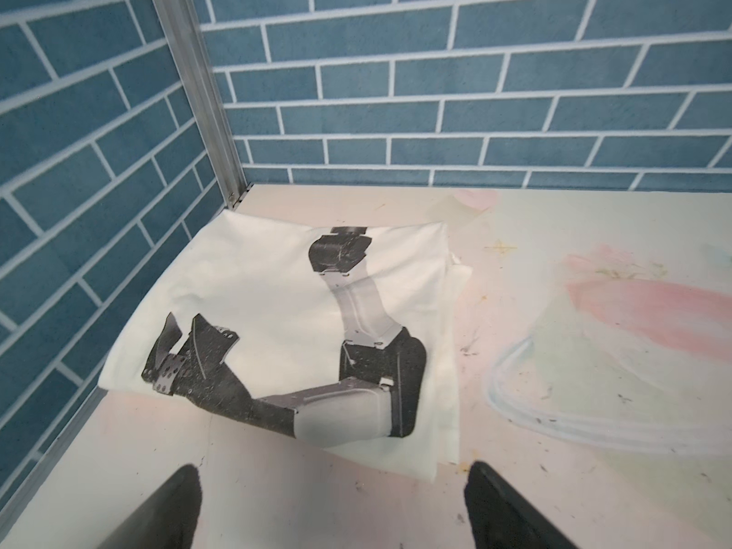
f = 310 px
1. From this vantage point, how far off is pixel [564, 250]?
Around 13.6 in.
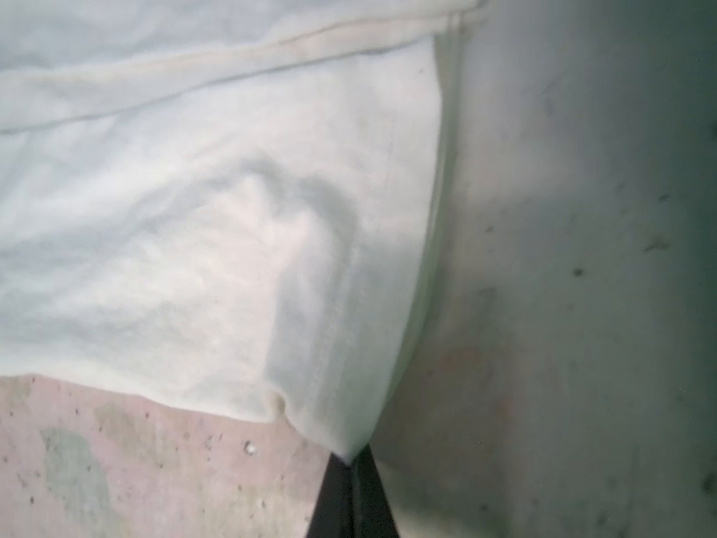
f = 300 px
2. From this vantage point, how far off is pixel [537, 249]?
Around 3.7 in.
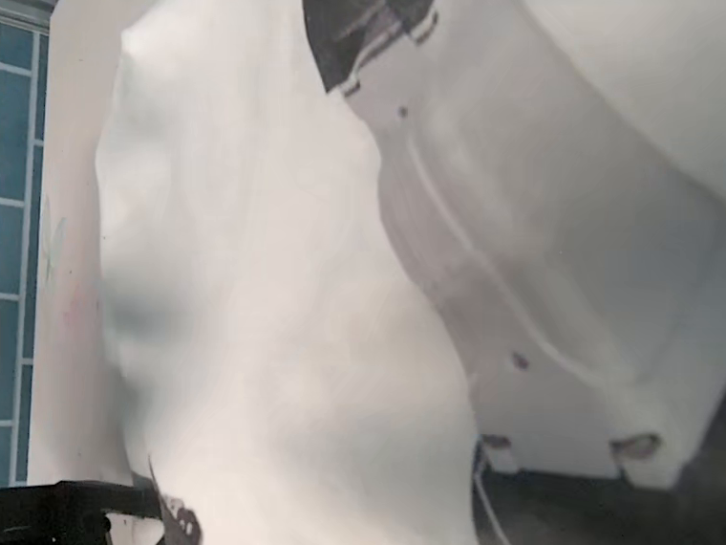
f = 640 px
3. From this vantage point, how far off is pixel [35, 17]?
Around 25.6 in.
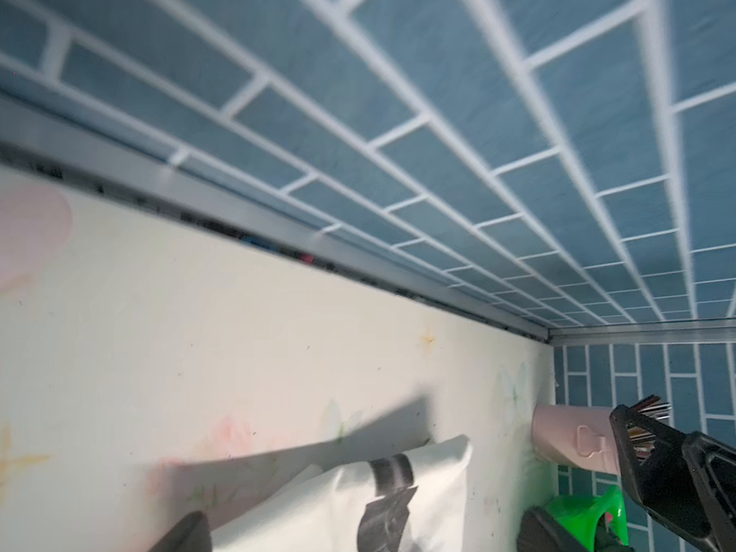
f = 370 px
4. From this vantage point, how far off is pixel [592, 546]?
Around 18.2 in.
